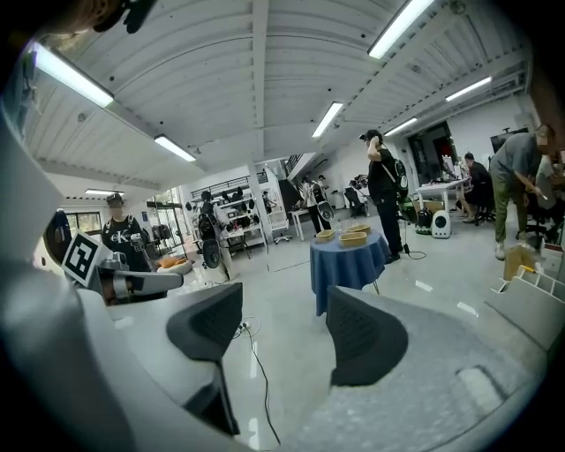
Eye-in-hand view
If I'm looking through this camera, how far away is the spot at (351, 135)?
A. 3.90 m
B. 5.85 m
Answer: A
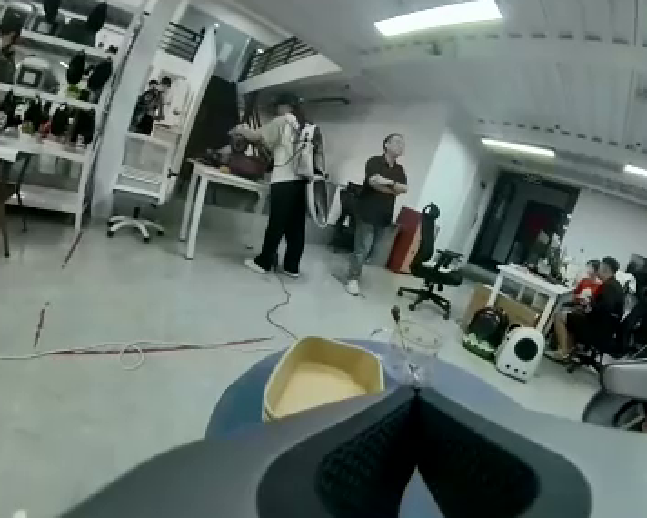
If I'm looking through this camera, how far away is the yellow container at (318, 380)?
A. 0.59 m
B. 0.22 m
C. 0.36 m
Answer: C
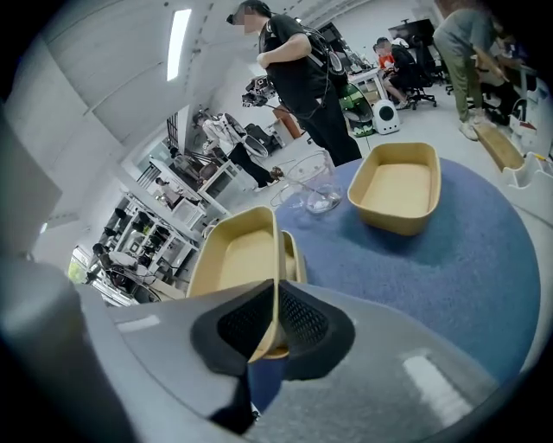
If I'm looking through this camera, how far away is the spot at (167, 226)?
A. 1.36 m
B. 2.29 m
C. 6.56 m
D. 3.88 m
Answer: B
